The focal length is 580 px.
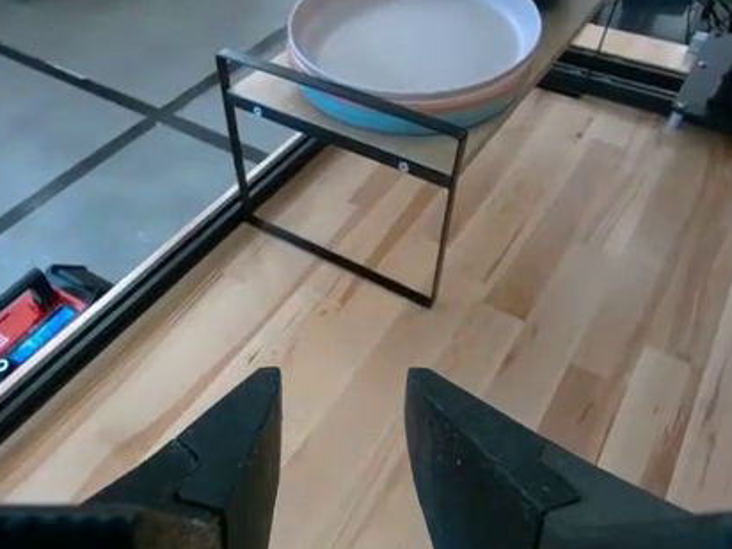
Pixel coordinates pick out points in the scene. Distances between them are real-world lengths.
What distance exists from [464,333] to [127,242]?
149.5 centimetres

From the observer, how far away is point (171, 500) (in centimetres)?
5.7

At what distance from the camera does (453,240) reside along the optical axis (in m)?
0.556

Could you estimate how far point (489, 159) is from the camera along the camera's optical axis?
64.5 cm

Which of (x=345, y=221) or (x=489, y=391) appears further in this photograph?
(x=345, y=221)

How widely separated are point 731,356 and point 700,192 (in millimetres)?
206

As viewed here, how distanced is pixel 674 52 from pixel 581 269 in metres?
0.419

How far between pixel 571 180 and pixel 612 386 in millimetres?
249

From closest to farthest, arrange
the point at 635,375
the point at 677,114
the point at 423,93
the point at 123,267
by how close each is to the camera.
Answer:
the point at 423,93 → the point at 635,375 → the point at 677,114 → the point at 123,267

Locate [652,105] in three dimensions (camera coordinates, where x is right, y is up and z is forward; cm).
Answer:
(32.9, 19.5, 71.3)

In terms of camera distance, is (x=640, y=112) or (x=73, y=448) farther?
(x=640, y=112)

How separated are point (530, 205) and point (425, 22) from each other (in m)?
0.215

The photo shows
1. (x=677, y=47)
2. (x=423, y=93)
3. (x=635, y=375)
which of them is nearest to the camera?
(x=423, y=93)

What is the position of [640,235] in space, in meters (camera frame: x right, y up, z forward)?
(0.254, 0.036, 0.572)

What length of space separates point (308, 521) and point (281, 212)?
306 millimetres

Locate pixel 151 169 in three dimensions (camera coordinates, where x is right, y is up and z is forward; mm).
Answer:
(-756, 370, 1968)

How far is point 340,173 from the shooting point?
61.9 cm

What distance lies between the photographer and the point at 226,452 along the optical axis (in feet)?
0.225

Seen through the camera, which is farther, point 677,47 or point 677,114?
point 677,47

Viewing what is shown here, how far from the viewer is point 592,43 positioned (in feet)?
2.610

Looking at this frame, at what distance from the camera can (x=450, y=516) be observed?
0.084m

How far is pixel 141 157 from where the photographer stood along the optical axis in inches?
79.30

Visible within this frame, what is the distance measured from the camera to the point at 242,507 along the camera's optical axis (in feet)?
0.207
